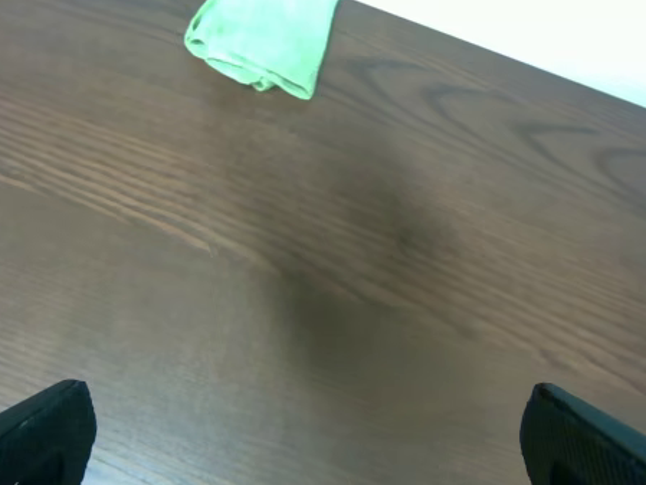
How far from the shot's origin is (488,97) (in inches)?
20.97

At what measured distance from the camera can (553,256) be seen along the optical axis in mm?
468

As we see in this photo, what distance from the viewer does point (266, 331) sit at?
38.2cm

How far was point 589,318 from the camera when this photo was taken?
450 mm

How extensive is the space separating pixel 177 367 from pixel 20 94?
293 millimetres

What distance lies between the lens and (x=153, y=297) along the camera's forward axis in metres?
0.373

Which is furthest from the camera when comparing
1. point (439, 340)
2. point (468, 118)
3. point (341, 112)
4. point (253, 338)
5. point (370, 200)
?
point (468, 118)

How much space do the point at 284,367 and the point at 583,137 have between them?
1.400 feet

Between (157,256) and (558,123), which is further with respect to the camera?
(558,123)

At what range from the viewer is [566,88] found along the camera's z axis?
22.24 inches

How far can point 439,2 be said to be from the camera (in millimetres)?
544

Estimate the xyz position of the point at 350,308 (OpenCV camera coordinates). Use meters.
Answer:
(0.023, 0.057, 0.404)

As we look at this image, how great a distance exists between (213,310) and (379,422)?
0.525 ft

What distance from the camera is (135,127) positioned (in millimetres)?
427

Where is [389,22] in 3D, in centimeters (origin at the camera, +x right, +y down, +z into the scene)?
(7.7, -25.7, 54.7)

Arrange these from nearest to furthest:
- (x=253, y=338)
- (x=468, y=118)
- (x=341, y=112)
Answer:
1. (x=253, y=338)
2. (x=341, y=112)
3. (x=468, y=118)

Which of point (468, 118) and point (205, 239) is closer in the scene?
point (205, 239)

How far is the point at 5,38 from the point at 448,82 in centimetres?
45.8

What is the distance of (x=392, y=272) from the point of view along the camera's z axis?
1.395ft

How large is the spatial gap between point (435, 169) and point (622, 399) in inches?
10.60

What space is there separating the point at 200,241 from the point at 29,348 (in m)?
0.153

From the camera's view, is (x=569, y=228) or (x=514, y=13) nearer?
(x=569, y=228)

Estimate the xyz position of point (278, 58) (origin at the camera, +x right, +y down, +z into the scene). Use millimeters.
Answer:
(-44, -179, 451)
